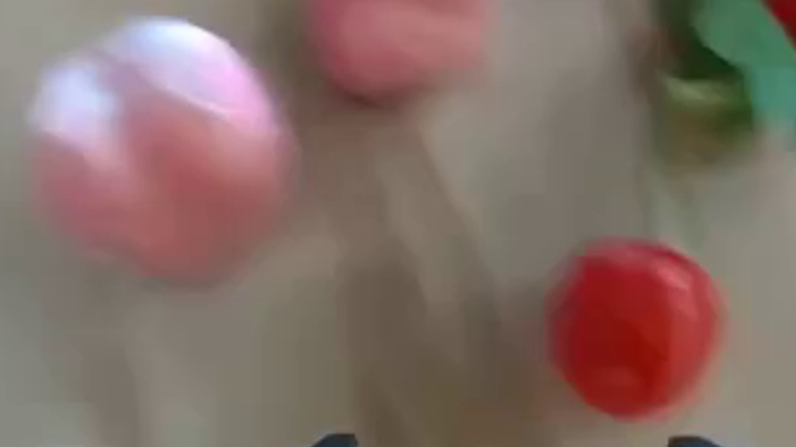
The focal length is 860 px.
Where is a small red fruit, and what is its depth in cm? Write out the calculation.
Position in the image: (632, 328)
Edge pixels: (634, 241), (634, 419)
Span in the image = 419 − 241 = 178 px
Actual span ≈ 2.5 cm
Depth = focal length × actual span / span in the image = 860 × 2.5 / 178 = 12.1 cm
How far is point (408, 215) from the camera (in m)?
0.134
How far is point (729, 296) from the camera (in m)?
0.139
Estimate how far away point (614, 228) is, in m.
0.138
